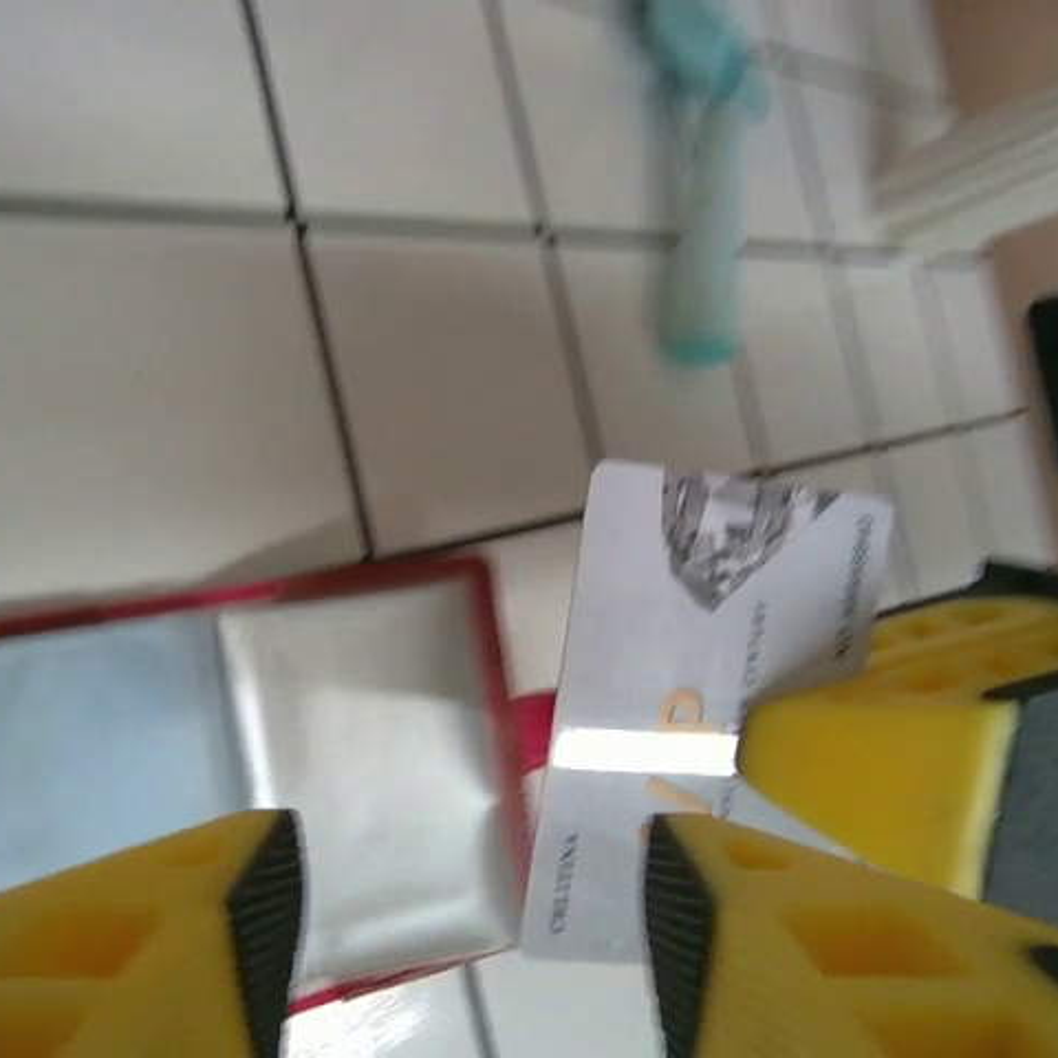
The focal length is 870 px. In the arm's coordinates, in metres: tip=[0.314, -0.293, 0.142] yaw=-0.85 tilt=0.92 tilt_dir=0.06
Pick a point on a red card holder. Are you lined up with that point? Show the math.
Red card holder: at (135, 750)
Where the gripper would land if lowered straight down: (110, 787)
Error right in the picture ≈ 0.005 m
Error up in the picture ≈ 0.007 m
Picture right, in the arm's axes = (cos(yaw), sin(yaw)) = (cos(-0.85), sin(-0.85)) = (0.660, -0.751)
Picture up, in the arm's axes = (-sin(yaw), cos(yaw)) = (0.751, 0.660)
Move = error right * picture right + error up * picture up = 0.005 * (0.660, -0.751) + 0.007 * (0.751, 0.660) = (0.009, 0.001) m
Target = tip + move = (0.314, -0.293) + (0.009, 0.001) = (0.323, -0.292) m
Distance to move = sqrt(0.009^2 + 0.001^2) = 0.009 m
Lined up (within 0.02 m)? 0.009 < 0.02, so yes
